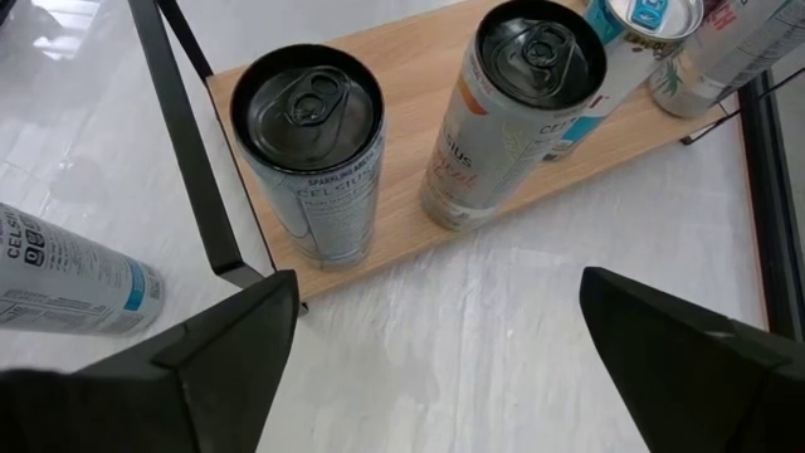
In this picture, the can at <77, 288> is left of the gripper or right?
Left
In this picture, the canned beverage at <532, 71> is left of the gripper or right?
Right
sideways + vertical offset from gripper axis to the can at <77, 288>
Left: 7.2 inches, then down: 2.0 inches
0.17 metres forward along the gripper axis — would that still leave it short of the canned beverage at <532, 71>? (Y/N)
N
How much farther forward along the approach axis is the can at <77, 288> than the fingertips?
3.7 inches
